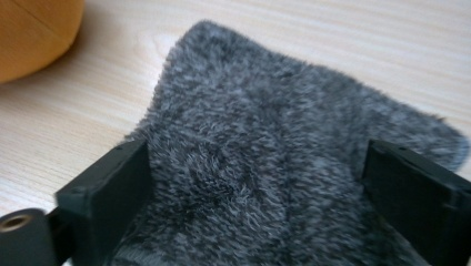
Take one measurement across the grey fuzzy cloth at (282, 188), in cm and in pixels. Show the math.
Actual size ≈ 10.1 cm
Opposite edges: (132, 132), (394, 230)
Size in the image = √((394 − 132)² + (230 − 132)²) = 280 px
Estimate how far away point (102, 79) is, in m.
0.153
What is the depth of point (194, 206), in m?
0.087
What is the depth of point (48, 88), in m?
0.151
